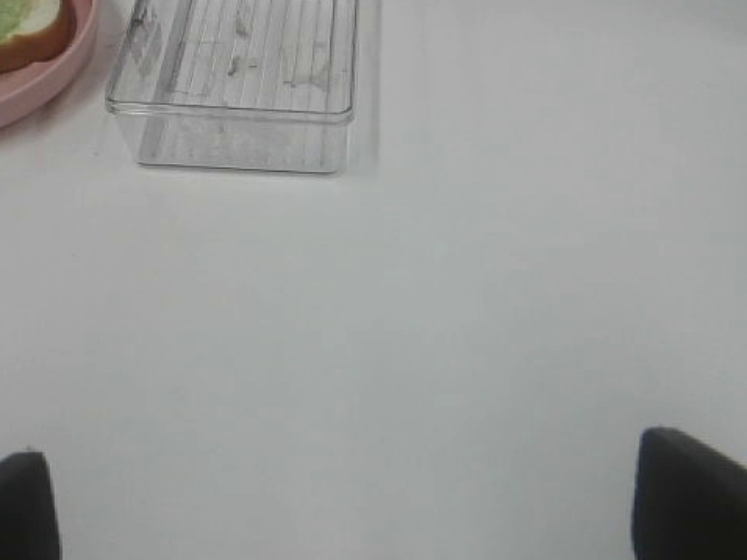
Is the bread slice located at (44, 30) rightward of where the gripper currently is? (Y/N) N.
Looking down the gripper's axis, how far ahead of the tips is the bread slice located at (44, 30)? About 41cm.
